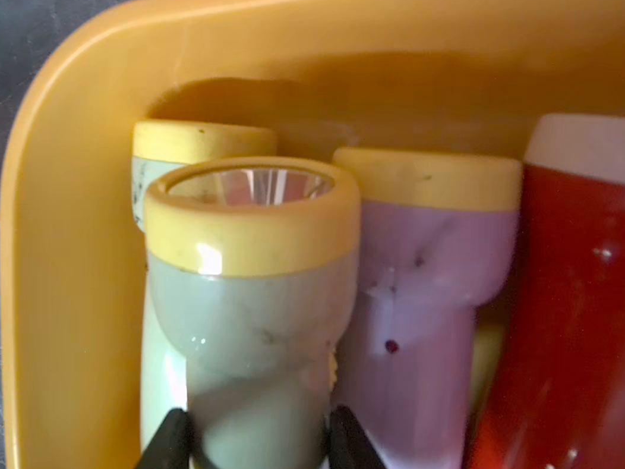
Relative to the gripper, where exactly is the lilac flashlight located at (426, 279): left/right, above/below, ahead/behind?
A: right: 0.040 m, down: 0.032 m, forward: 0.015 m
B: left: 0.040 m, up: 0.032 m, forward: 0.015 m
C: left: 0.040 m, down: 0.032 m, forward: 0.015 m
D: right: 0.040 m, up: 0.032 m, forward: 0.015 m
D
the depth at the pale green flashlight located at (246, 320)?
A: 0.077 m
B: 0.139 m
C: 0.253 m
A
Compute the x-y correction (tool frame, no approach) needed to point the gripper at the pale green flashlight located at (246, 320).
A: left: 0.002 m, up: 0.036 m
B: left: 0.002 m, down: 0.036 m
A
